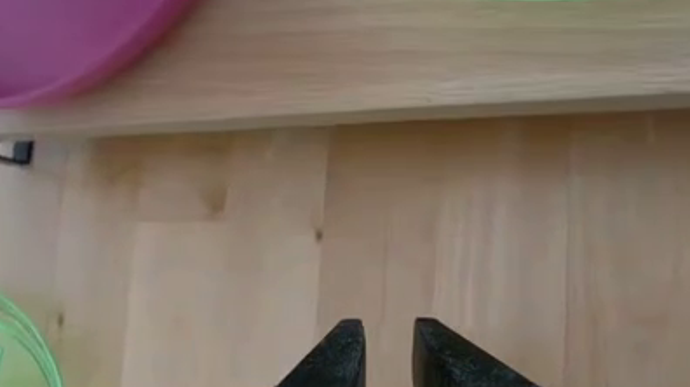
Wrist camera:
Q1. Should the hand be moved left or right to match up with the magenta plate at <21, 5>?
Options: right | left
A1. left

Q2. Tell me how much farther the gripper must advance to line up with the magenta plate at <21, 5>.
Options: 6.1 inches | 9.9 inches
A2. 6.1 inches

